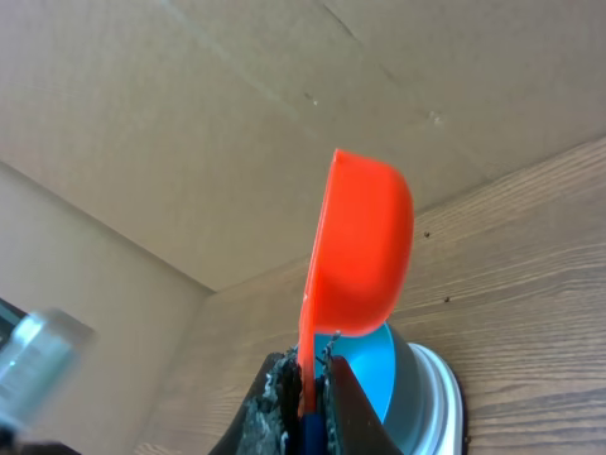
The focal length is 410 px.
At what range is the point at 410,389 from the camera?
0.322 m

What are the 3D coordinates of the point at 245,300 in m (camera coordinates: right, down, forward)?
(-0.123, 0.157, 0.899)

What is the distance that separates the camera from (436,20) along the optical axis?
0.372 metres

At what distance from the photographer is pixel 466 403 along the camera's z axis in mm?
361

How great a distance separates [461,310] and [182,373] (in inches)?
28.52

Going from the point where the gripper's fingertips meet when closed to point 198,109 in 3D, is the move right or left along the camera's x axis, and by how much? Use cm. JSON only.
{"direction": "left", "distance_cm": 14.4}

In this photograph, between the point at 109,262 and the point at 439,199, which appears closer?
the point at 439,199

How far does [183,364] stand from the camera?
969 mm

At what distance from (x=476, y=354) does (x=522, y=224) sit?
0.482ft

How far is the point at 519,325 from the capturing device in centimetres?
36.3

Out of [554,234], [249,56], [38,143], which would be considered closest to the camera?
[554,234]

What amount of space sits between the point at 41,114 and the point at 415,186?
60.7 cm

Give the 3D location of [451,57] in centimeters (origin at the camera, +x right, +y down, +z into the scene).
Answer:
(14.6, -16.7, 39.5)

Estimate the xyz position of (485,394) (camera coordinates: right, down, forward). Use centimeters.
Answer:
(16.0, 14.7, 35.2)

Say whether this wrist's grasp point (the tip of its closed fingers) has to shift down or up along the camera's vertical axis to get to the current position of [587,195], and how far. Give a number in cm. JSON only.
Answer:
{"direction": "up", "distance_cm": 6.5}

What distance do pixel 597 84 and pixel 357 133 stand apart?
250 mm

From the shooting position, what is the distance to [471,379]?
1.215ft

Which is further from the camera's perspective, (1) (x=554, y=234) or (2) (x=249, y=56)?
(2) (x=249, y=56)

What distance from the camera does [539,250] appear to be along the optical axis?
0.389 meters

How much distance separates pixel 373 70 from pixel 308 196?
24.6 cm

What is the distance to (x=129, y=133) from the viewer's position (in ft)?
2.122

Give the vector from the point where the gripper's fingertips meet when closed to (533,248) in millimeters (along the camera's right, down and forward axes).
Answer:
(225, -14, 301)

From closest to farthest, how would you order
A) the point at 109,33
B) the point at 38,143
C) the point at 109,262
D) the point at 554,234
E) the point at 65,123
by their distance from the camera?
1. the point at 554,234
2. the point at 109,33
3. the point at 65,123
4. the point at 38,143
5. the point at 109,262

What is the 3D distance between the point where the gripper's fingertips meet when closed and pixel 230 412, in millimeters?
660

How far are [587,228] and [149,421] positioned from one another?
94.7 centimetres

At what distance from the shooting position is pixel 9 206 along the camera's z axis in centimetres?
85.6
